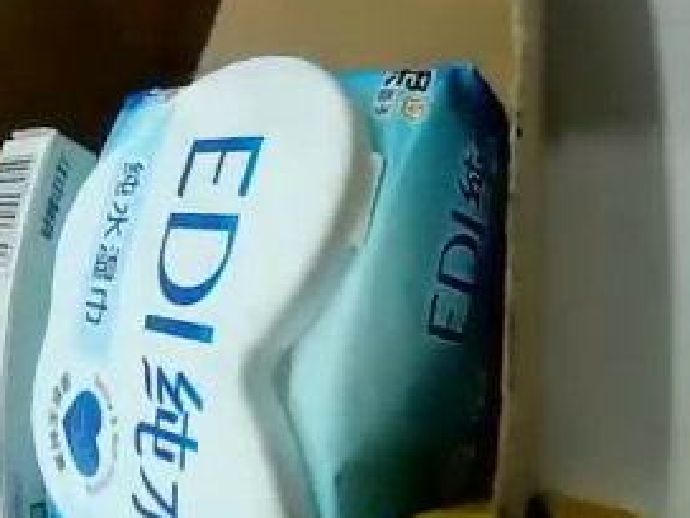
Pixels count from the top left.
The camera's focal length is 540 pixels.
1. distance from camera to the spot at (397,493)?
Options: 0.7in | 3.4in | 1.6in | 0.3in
3.4in
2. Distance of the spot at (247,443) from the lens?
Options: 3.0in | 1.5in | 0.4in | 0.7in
3.0in
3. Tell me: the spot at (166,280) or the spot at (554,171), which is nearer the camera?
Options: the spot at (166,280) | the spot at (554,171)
the spot at (166,280)
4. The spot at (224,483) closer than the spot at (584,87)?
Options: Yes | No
Yes
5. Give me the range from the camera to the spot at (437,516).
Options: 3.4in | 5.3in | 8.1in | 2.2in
3.4in
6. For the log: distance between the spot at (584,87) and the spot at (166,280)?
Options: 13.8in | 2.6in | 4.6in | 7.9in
4.6in
